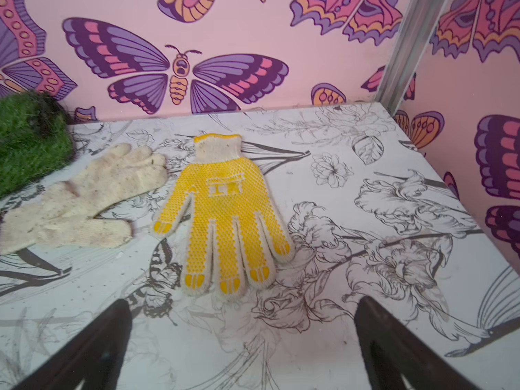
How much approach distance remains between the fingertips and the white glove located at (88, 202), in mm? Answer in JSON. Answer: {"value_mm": 197}
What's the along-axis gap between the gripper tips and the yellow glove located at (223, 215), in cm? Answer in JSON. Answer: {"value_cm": 17.3}
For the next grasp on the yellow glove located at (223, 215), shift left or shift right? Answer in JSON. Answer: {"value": "left"}
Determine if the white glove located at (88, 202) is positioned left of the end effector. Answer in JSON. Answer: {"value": true}
